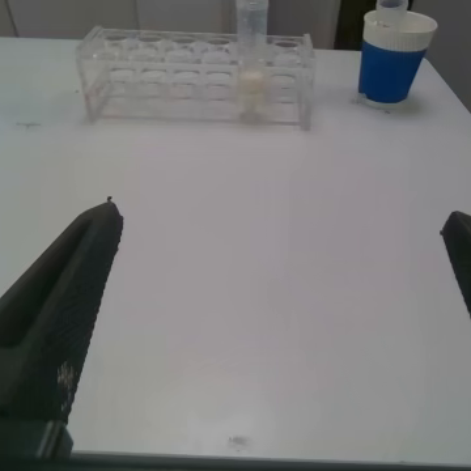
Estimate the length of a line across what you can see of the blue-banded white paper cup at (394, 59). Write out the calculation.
Real size ≈ 6.3 cm
Edge pixels: (361, 56), (420, 62)
Size in pixels = √((420 - 361)² + (62 - 56)²) = 59 px
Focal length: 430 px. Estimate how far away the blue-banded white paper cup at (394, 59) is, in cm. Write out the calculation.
Depth = focal length · real size / size in pixels = 430 · 6.3 / 59 = 45.9 cm
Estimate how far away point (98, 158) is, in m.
0.404
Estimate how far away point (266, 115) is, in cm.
46.5
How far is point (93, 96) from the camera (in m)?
0.453
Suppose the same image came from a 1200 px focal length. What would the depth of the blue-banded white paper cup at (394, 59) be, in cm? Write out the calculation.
Depth = focal length · real size / size in pixels = 1200 · 6.3 / 59 = 128.1 cm
